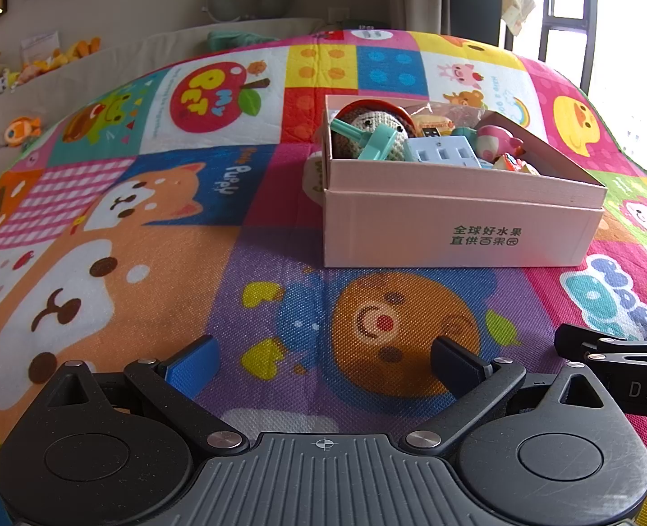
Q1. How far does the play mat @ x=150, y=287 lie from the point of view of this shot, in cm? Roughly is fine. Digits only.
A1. 19

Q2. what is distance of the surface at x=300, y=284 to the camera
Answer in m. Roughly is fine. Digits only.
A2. 0.19

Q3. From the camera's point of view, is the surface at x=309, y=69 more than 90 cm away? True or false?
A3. false

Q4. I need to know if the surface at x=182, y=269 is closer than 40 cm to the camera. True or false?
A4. true

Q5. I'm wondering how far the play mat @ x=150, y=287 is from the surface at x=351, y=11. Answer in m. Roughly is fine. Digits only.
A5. 1.28

